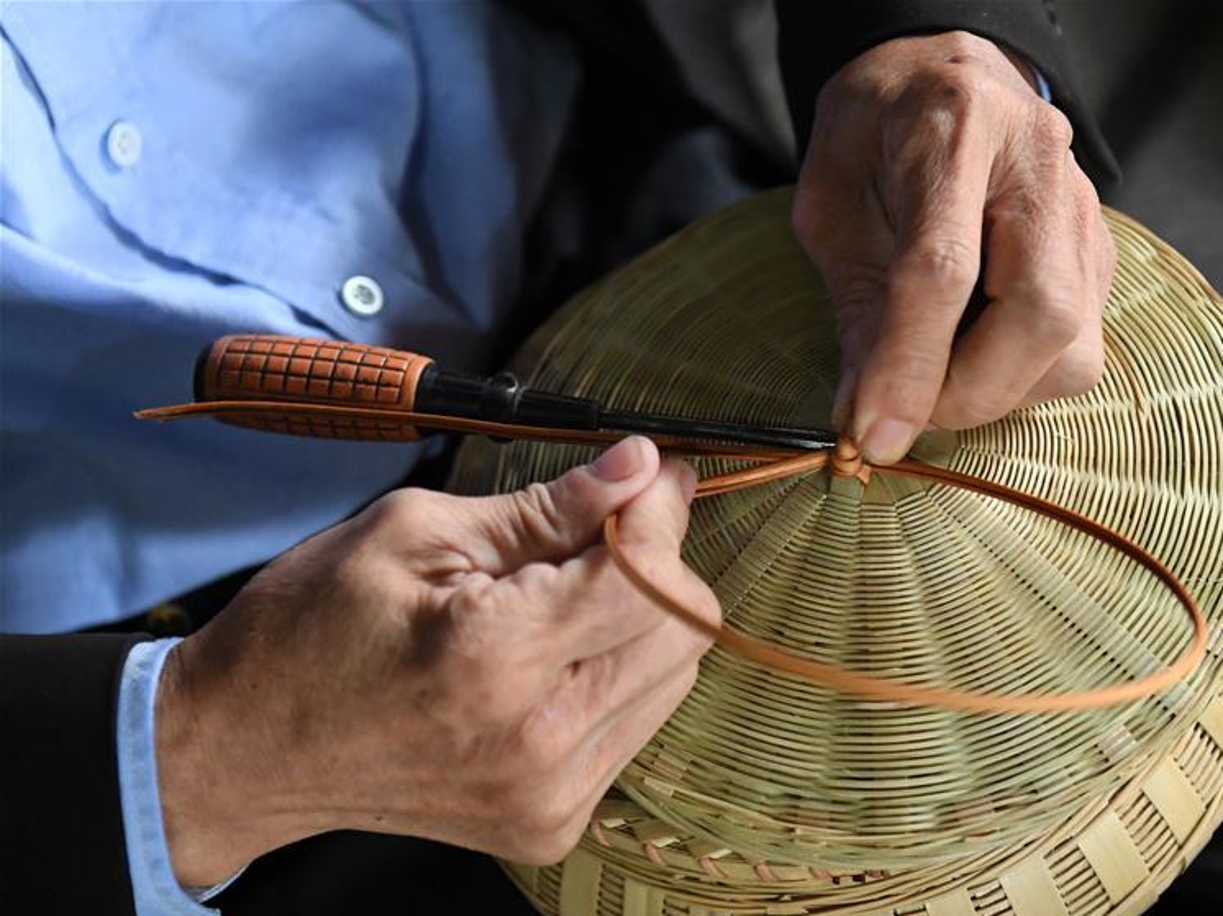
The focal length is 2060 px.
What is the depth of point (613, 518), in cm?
54.8
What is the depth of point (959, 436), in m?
0.608
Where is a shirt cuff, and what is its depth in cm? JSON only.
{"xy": [145, 797], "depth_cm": 55.0}
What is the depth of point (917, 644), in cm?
56.7
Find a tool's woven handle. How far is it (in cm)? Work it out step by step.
Pixel: (313, 384)
Endpoints: (197, 369), (413, 395)
Size in the image = sqrt((413 - 197)^2 + (395 - 369)^2) = 218 px
Physical size: about 6.2 cm
Depth = focal length * physical size / size in the image = 2060 * 6.2 / 218 = 58.6 cm
